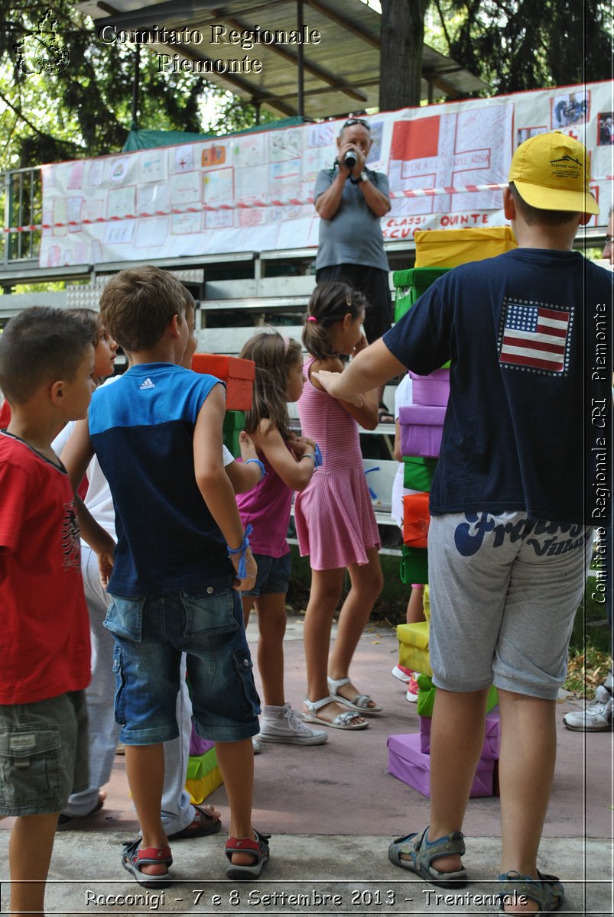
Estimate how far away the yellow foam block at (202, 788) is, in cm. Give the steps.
Opposite edges: (188, 793), (222, 780)
True size ≈ 13.4 cm
Apparent size = √((222 − 188)² + (793 − 780)²) = 36 px
Focal length ≈ 920 px
Distance from the camera = focal length × true size ÷ apparent size = 920 × 13.4 ÷ 36 = 342.4 cm
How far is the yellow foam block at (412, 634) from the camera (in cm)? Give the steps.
Opposite edges: (396, 635), (428, 635)
True size ≈ 12.5 cm
Apparent size = 428 − 396 = 32 px
Distance from the camera = focal length × true size ÷ apparent size = 920 × 12.5 ÷ 32 = 359.4 cm
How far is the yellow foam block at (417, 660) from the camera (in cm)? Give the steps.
Opposite edges: (398, 661), (429, 661)
True size ≈ 12.1 cm
Apparent size = 429 − 398 = 31 px
Distance from the camera = focal length × true size ÷ apparent size = 920 × 12.1 ÷ 31 = 359.1 cm
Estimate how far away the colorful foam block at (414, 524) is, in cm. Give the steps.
Opposite edges: (417, 493), (415, 548)
True size ≈ 20.4 cm
Apparent size = √((417 − 415)² + (548 − 493)²) = 55 px
Distance from the camera = focal length × true size ÷ apparent size = 920 × 20.4 ÷ 55 = 341.2 cm
